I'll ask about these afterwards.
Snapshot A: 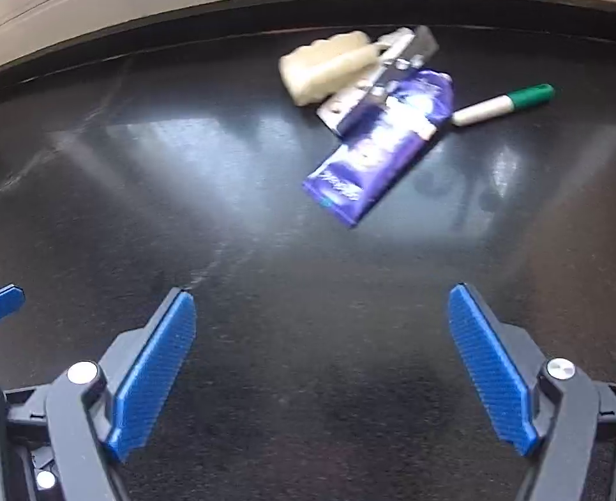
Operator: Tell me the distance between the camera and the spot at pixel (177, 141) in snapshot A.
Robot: 345 mm.
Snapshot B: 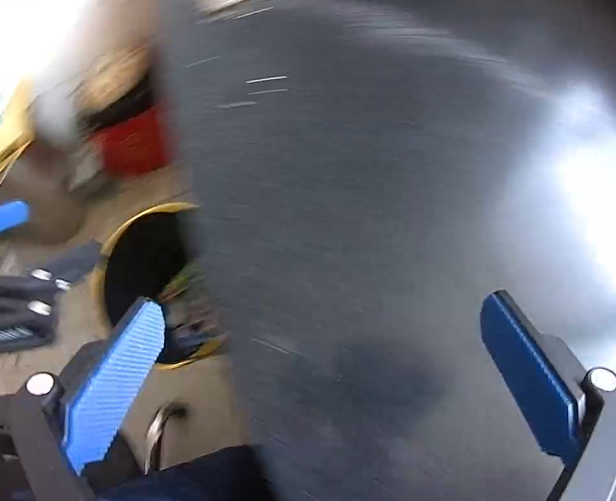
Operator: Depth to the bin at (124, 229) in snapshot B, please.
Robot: 579 mm.
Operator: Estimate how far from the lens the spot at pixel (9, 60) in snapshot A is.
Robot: 458 mm.
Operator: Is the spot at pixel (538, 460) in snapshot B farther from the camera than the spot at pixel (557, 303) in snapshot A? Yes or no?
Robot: No.
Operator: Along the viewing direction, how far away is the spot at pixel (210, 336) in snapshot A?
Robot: 275 mm.
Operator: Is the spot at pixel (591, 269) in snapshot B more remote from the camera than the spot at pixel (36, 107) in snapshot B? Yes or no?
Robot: No.
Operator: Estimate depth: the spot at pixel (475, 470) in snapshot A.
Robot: 205 mm.
